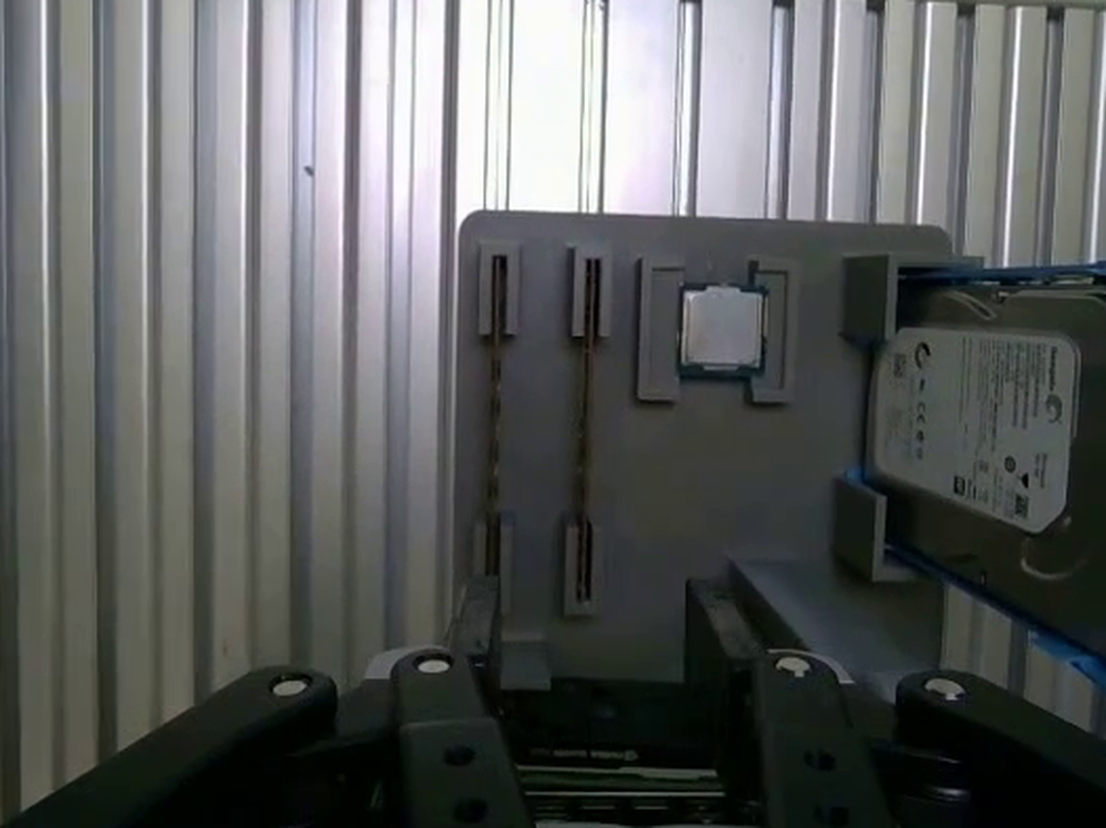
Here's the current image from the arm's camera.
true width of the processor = 3.3 cm.
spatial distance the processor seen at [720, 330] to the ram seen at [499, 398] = 9.3 cm.
